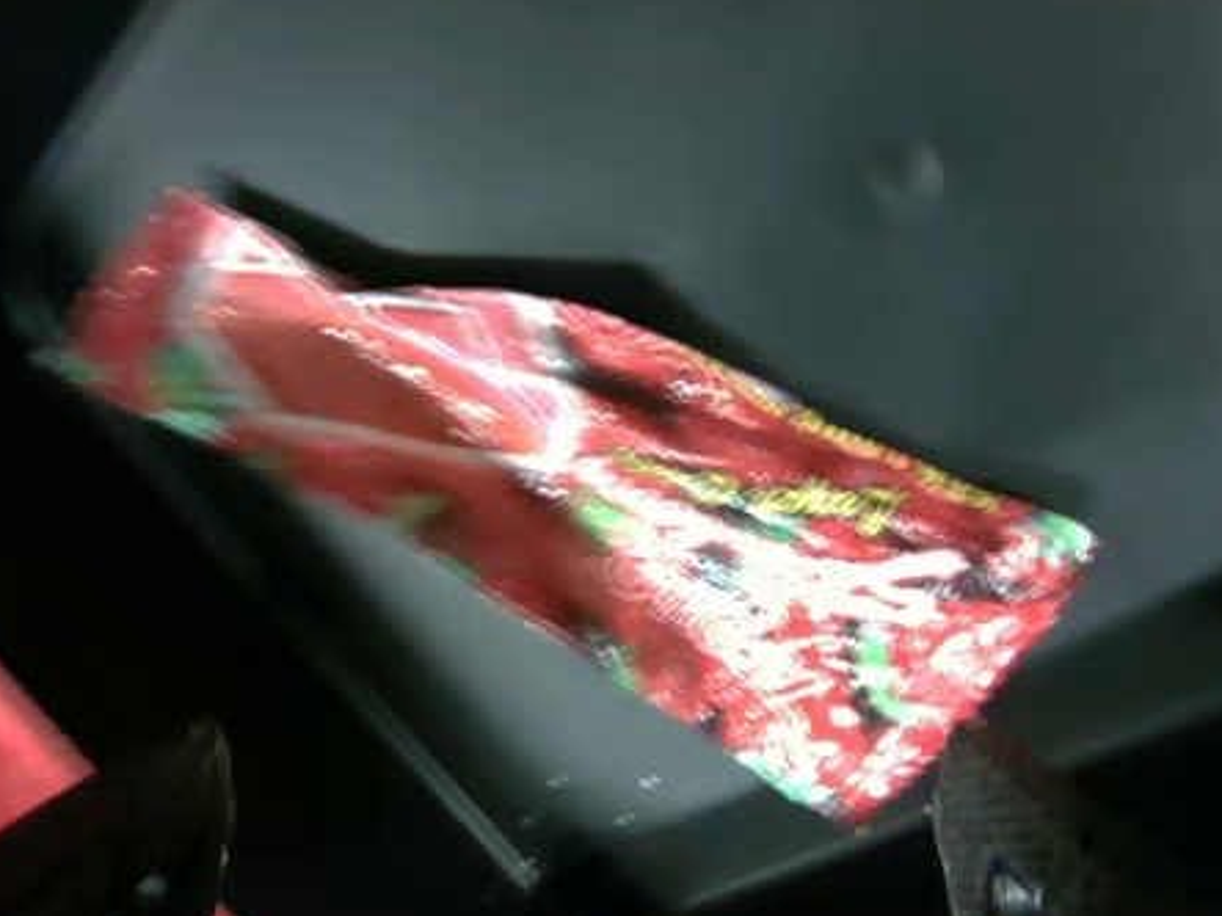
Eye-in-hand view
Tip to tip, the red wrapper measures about 14 cm.
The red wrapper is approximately 4 cm in width.
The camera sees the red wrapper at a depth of 12 cm.
